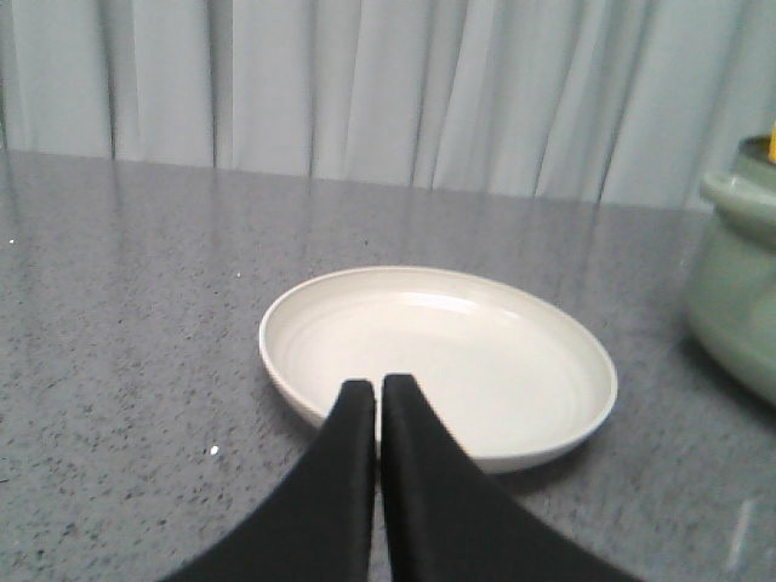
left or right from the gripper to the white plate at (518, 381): right
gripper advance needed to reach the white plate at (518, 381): 19.4cm
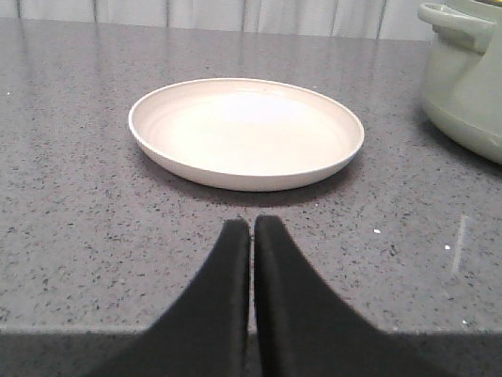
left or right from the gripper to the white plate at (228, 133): left
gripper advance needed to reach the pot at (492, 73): 25.1cm
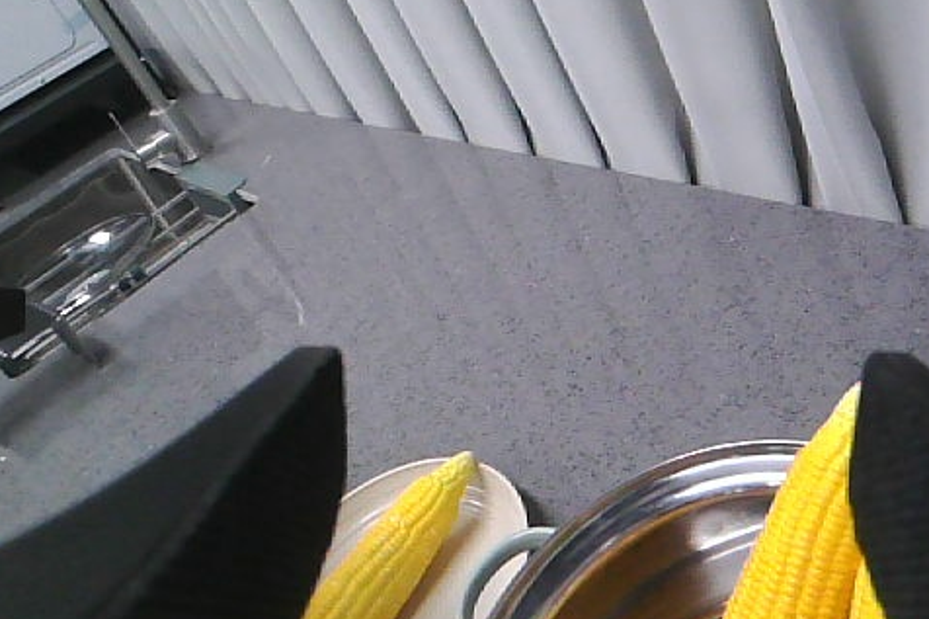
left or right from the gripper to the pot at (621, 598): right
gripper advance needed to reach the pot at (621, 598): 25.1cm
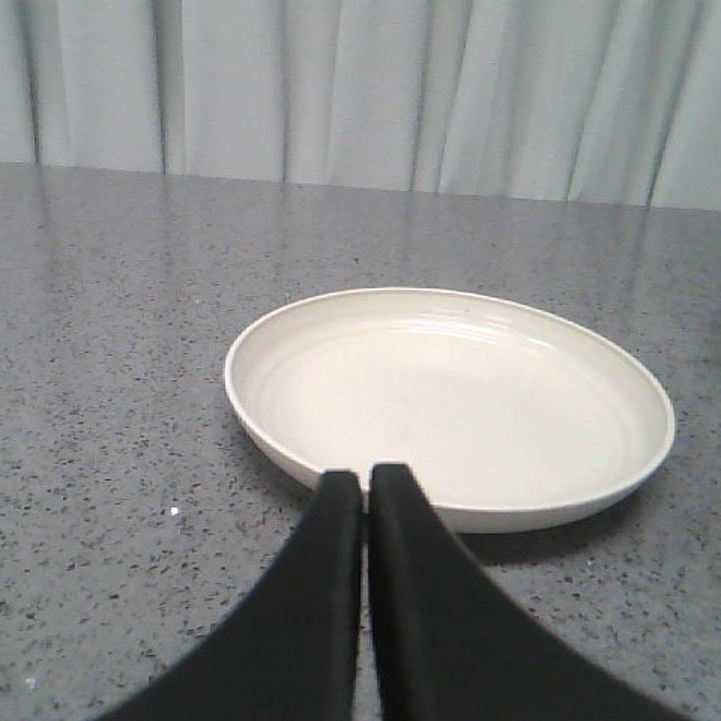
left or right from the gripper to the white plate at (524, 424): right
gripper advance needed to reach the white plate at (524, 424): 19.8cm
